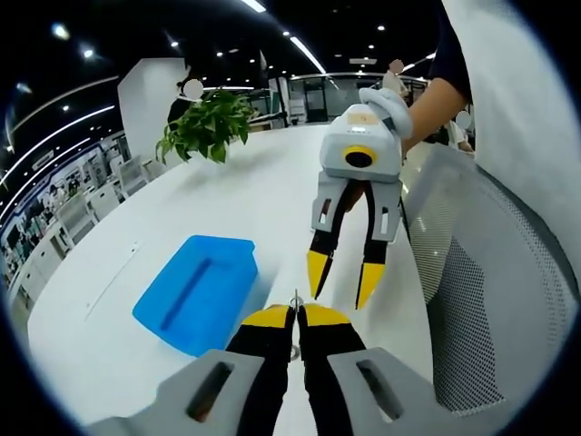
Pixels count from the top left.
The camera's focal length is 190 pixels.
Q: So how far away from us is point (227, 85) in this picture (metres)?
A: ~3.978 m.
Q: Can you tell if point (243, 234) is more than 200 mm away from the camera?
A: Yes.
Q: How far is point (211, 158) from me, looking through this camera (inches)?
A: ~23.7 in.
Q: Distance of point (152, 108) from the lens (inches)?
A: ~80.7 in.
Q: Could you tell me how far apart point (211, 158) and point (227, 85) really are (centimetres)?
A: ~496.7 cm.
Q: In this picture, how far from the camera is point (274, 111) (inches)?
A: ~72.5 in.
